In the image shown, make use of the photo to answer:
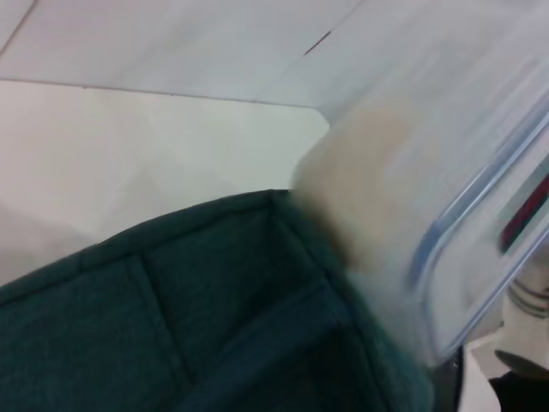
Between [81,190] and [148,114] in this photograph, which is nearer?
[81,190]

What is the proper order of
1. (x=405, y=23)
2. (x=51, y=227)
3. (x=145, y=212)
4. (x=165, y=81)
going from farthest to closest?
(x=405, y=23) > (x=165, y=81) > (x=145, y=212) > (x=51, y=227)

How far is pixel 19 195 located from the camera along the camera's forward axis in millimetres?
390

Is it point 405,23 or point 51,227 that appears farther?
point 405,23

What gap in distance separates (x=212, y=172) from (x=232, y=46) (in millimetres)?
139

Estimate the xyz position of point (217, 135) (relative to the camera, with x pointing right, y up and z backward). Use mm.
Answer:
(-64, 90, -641)

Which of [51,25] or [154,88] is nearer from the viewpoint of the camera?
[51,25]

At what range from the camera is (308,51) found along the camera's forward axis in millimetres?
676

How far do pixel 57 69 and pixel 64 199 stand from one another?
0.122 m

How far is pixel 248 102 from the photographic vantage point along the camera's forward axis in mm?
745

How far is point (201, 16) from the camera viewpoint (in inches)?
19.23

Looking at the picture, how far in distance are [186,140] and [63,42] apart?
0.185m

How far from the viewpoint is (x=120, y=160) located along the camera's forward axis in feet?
1.610

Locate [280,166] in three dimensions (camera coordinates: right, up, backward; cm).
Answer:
(1.6, 5.8, -72.3)

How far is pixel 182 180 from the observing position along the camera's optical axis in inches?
21.44

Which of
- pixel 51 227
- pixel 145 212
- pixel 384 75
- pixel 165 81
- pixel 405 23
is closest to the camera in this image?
pixel 51 227

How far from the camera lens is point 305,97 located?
83.7cm

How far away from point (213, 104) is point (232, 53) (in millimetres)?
101

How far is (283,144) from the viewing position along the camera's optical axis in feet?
2.507

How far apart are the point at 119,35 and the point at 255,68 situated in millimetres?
223

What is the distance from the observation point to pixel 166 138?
56.1 centimetres

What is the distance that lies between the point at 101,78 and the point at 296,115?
405 mm

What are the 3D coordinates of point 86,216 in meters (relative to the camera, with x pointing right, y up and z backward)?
(-0.149, -0.007, -0.427)
